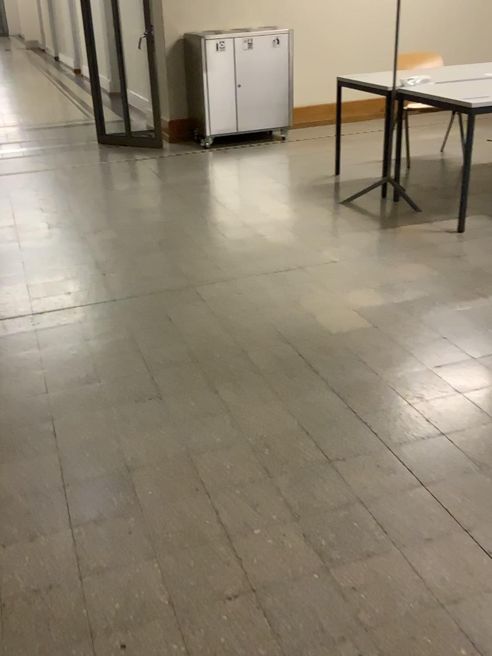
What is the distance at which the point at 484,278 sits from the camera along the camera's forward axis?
3.53m

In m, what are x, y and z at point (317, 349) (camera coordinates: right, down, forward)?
(0.29, 0.08, 2.92)

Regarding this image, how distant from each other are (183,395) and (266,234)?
186cm

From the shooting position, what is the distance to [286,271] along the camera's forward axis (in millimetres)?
3717

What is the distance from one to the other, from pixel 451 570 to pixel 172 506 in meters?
0.77

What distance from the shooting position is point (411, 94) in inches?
167

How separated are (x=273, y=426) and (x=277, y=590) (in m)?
0.73

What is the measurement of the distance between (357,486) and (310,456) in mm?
198

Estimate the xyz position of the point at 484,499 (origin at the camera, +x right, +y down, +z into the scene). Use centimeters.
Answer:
(67, 48, 206)

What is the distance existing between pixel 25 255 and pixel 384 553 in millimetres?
3014

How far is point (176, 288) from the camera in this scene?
141 inches

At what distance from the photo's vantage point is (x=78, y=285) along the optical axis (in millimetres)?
3700

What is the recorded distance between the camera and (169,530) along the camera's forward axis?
6.52ft

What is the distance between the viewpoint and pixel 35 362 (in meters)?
2.93

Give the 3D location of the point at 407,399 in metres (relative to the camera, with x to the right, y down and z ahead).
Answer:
(0.57, 0.25, 2.55)

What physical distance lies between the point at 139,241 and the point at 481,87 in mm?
2225

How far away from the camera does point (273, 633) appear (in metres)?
1.66

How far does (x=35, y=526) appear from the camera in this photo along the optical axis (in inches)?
79.6
